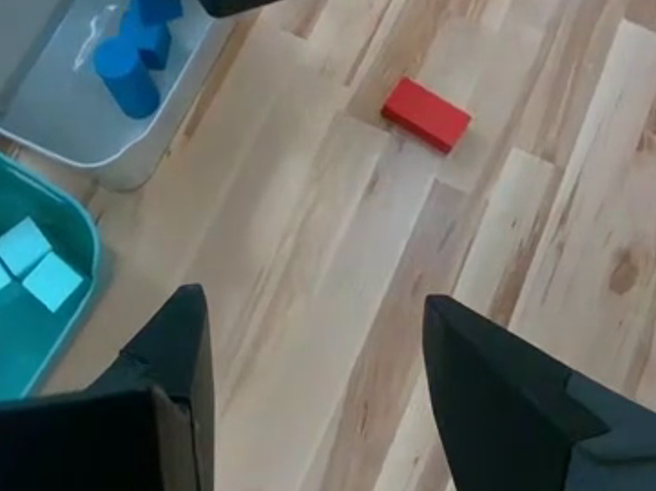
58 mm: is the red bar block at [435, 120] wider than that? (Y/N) N
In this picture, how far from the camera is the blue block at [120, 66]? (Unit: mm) Maybe 382 mm.
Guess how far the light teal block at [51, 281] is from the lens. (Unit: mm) Roughly 378 mm.
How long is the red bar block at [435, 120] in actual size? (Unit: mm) Probably 61 mm.
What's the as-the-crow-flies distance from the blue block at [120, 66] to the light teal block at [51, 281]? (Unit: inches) Around 5.8 in, point to point.
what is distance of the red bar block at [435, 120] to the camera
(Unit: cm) Somewhere near 42.9 cm.
